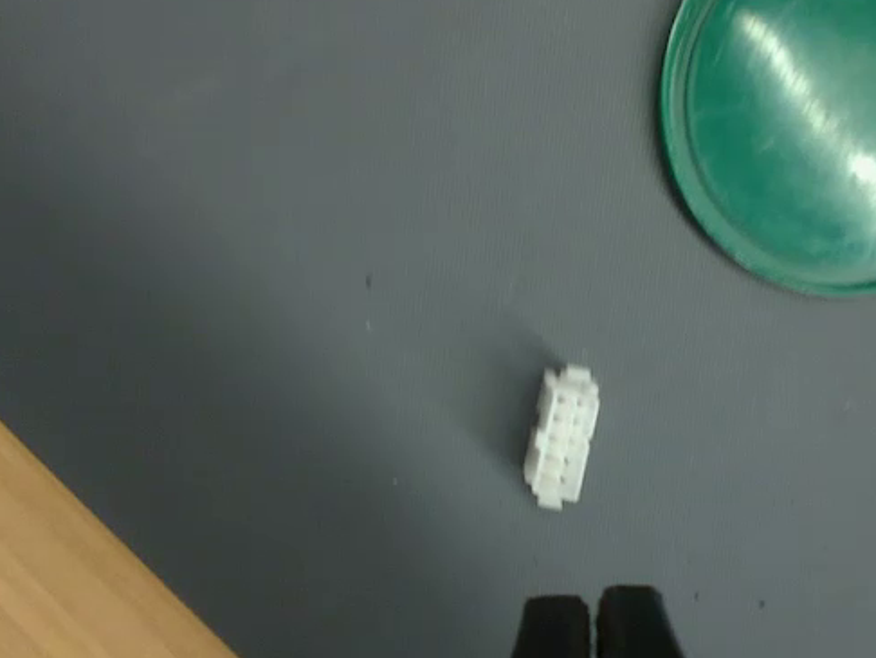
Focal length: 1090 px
the white terminal depth (from camera):
22.9 cm
the white terminal measured width:
1.3 cm
est. distance the white terminal at (563,435) to the green lid at (862,112):
9.5 cm
the white terminal estimated length:
3.1 cm
the green lid observed depth:
23.7 cm
